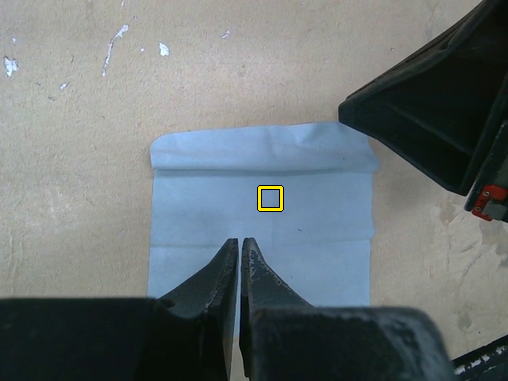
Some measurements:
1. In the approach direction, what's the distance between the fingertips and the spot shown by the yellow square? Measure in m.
0.038 metres
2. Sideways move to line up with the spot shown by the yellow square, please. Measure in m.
0.016 metres right
